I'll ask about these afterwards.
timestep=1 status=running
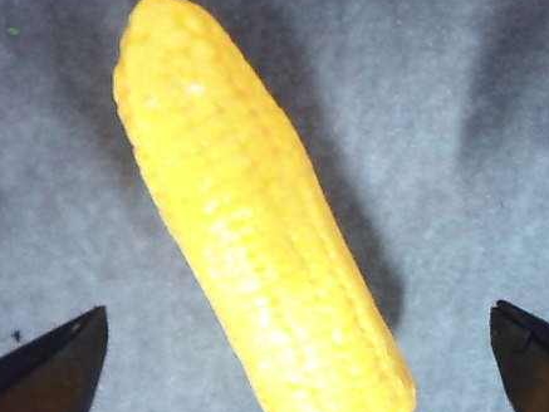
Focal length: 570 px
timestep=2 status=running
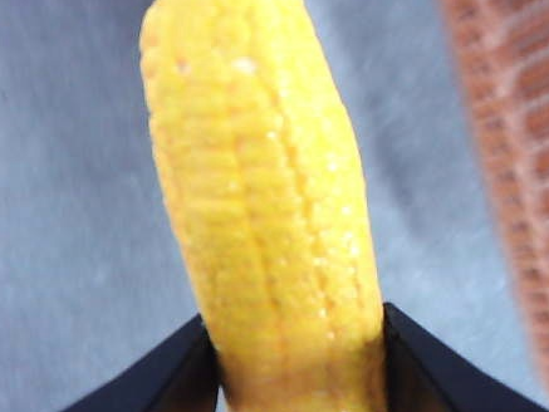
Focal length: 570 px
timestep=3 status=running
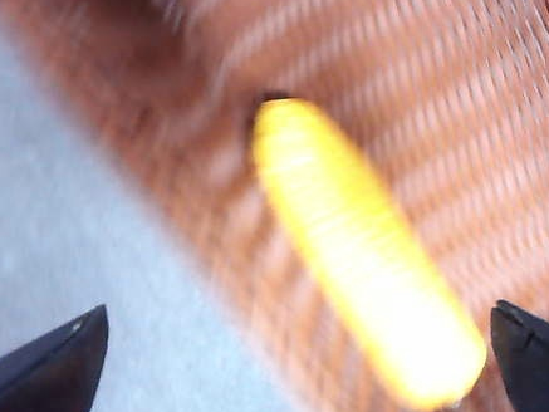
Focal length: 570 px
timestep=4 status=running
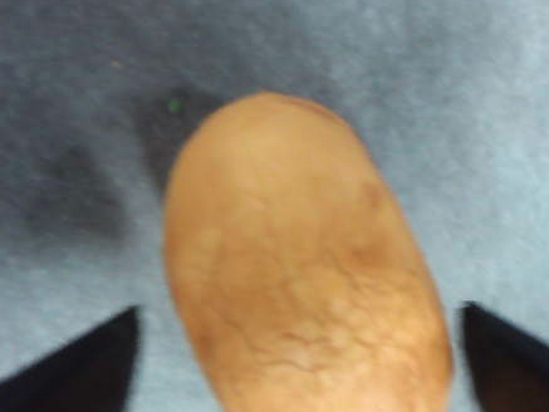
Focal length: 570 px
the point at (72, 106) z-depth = 0.147 meters
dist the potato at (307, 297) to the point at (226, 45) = 0.075 meters
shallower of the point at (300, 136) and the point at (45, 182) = The point at (300, 136)
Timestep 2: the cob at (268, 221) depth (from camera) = 0.151 meters
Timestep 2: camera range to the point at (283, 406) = 0.164 meters
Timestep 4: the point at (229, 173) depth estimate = 0.113 meters
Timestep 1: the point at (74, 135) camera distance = 0.157 meters
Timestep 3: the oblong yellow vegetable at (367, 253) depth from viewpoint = 0.276 meters
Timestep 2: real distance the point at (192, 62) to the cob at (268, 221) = 0.045 meters
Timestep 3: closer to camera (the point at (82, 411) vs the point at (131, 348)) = The point at (82, 411)
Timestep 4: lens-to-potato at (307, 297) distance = 0.108 meters
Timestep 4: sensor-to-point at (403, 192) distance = 0.168 meters
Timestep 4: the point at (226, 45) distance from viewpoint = 0.150 meters
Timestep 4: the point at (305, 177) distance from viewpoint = 0.112 meters
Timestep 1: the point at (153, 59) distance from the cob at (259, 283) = 0.056 meters
